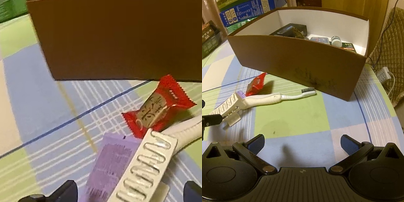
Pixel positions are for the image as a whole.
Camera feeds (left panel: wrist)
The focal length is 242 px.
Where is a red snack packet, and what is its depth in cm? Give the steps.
Pixel: (159, 111)
Opposite edges: (131, 131), (182, 88)
Span in the image = √((182 - 131)² + (131 - 88)²) = 67 px
True span ≈ 6.8 cm
Distance = focal length × true span / span in the image = 242 × 6.8 / 67 = 24.6 cm
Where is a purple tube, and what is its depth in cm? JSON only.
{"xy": [103, 176], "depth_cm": 20.6}
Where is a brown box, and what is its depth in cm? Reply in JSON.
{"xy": [181, 40], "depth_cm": 23.7}
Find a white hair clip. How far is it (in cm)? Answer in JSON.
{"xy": [141, 179], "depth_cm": 18.0}
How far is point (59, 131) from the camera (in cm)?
25.9
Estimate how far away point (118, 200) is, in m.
0.17
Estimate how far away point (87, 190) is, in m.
0.20
